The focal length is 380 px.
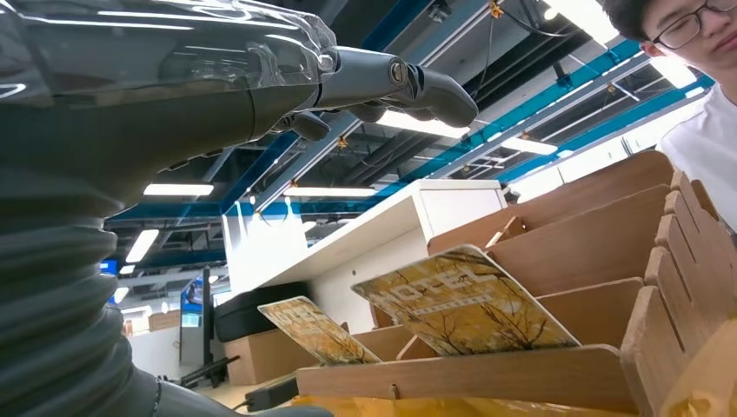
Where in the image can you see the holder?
(504, 375)

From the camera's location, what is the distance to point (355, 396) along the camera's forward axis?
7.19 inches

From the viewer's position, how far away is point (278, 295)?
3.287 feet

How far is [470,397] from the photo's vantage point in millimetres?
130
